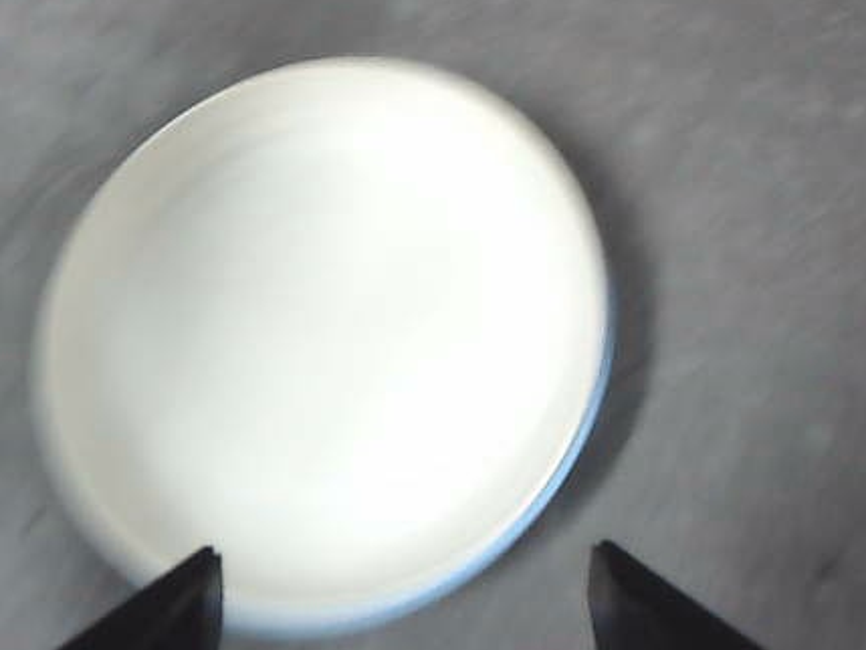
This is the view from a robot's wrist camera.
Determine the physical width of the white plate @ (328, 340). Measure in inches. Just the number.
9
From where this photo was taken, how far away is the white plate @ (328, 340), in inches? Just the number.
13
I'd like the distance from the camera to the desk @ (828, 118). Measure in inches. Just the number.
12
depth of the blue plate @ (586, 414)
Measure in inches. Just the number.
11
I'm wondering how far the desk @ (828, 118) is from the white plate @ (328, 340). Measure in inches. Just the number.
8
